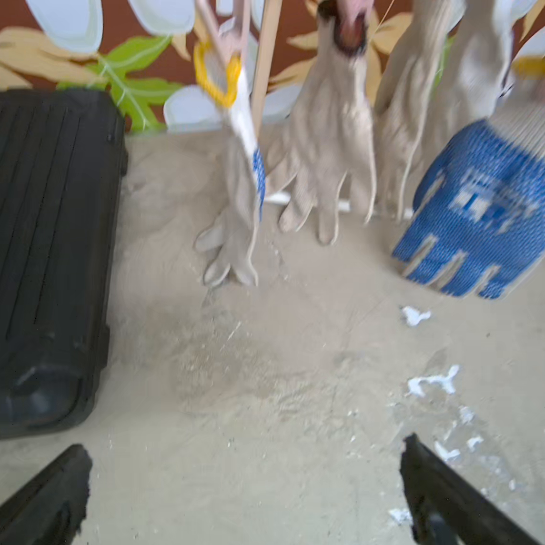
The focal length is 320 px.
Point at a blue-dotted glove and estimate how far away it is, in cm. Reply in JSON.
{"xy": [495, 199], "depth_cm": 26.3}
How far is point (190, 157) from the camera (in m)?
0.450
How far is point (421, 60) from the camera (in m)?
0.259
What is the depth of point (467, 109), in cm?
29.5
